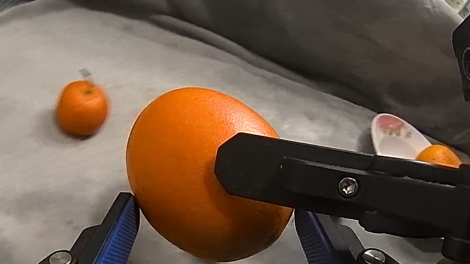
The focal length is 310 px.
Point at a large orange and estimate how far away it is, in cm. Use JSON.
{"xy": [183, 165], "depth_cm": 10.1}
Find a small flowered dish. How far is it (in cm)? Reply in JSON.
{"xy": [395, 135], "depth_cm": 35.4}
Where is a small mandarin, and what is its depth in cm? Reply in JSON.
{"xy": [82, 107], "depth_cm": 18.5}
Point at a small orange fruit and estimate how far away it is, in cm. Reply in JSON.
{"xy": [438, 156], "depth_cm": 29.3}
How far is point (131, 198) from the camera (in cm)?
11.1
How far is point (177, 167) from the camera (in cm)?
10.1
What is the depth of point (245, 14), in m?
0.324
